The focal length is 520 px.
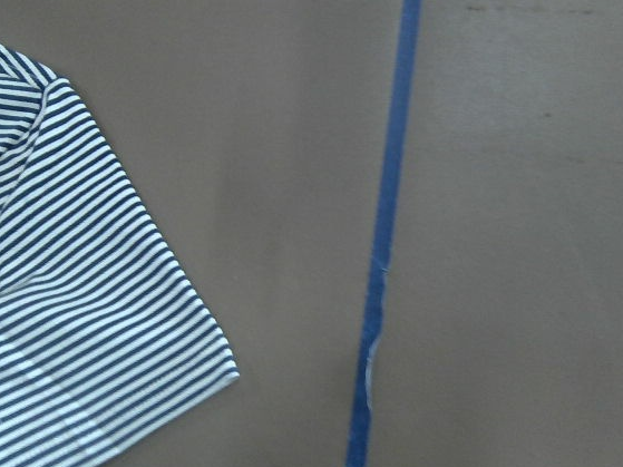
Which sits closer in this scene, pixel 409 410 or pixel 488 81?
pixel 409 410

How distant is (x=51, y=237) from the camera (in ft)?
0.975

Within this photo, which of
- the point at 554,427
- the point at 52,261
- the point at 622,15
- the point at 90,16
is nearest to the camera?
the point at 554,427

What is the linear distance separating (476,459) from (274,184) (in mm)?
170

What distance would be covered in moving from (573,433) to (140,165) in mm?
263

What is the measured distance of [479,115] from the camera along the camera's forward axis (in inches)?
10.51

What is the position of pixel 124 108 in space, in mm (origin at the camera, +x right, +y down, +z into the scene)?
(-110, -74, 307)

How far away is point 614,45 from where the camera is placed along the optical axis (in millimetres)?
260

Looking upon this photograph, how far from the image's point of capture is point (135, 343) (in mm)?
275

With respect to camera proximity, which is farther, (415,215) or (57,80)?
(57,80)

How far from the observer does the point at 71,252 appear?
0.967 feet

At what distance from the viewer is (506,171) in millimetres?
260

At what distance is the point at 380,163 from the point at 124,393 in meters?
0.180

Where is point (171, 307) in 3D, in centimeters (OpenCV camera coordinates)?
(-7.5, 3.9, 27.9)

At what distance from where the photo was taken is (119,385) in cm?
27.2

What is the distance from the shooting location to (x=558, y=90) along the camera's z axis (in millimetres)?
262

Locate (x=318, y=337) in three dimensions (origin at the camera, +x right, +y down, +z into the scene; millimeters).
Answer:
(3, 53, 263)

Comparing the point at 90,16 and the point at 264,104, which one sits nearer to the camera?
the point at 264,104

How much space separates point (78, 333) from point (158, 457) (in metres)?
0.077

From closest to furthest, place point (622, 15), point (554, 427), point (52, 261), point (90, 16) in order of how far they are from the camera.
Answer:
point (554, 427) → point (622, 15) → point (52, 261) → point (90, 16)

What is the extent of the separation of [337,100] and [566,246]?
5.55 inches

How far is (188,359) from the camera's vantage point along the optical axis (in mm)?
271

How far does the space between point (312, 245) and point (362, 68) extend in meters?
0.102
